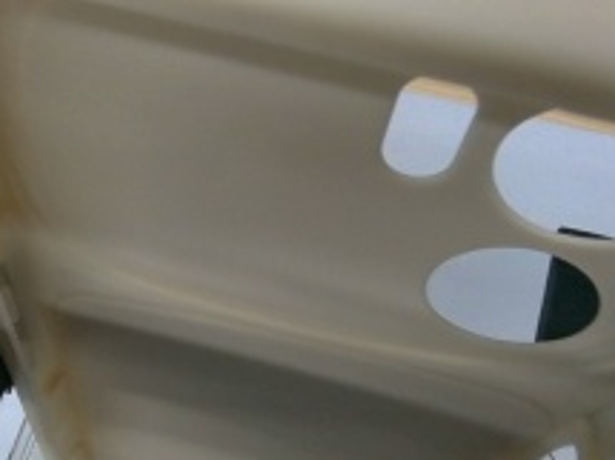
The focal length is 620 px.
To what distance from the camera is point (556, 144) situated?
8.88 inches

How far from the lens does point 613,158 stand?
0.223 meters

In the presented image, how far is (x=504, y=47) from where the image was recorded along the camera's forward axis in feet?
0.146

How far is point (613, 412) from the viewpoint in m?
0.082

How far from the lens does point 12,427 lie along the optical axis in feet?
0.613

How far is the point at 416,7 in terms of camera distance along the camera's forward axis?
4.4 centimetres
